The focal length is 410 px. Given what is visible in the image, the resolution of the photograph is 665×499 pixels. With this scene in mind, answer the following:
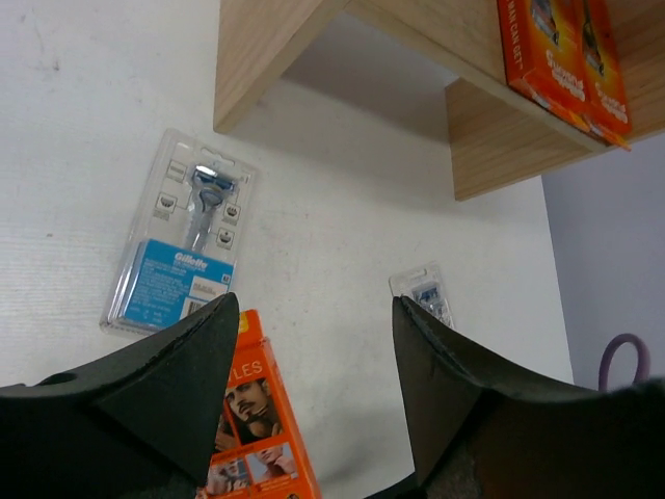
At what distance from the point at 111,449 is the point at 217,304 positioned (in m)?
0.07

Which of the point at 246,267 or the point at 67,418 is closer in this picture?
the point at 67,418

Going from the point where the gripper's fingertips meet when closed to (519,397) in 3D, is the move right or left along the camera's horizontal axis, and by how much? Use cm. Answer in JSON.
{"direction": "right", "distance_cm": 3.1}

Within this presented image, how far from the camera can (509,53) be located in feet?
1.14

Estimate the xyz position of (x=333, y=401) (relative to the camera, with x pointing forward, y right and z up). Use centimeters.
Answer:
(44.0, 0.3, -15.9)

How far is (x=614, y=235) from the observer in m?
0.75

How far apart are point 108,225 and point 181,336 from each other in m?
0.29

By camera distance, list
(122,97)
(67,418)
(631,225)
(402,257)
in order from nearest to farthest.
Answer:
(67,418) < (122,97) < (402,257) < (631,225)

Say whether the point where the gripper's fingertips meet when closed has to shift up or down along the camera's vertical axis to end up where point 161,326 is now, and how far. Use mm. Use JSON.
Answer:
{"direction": "down", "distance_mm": 43}

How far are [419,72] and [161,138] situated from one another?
16.90 inches

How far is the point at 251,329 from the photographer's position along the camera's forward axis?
269mm

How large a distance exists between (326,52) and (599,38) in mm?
313

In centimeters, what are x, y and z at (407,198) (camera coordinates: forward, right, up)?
(57.0, 10.8, 7.8)

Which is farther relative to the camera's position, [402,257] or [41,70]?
[402,257]

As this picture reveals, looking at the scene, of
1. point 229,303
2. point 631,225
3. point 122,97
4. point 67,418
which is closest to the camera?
point 67,418

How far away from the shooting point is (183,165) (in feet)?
1.28

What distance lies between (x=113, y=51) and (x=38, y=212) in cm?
16.7

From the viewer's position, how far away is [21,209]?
12.23 inches

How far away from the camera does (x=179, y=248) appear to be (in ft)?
1.16

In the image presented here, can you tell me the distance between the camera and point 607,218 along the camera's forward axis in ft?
2.50

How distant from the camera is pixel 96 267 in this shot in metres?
0.33

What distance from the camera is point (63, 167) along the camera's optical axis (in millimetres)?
332

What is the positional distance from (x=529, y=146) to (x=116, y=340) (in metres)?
0.53

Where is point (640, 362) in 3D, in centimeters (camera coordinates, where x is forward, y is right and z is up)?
(70.7, 54.4, -18.9)

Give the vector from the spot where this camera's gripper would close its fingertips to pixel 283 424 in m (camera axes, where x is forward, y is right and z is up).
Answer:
(0.118, -0.026, -0.095)

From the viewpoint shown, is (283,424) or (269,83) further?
(269,83)

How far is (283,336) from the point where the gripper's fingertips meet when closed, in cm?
28.2
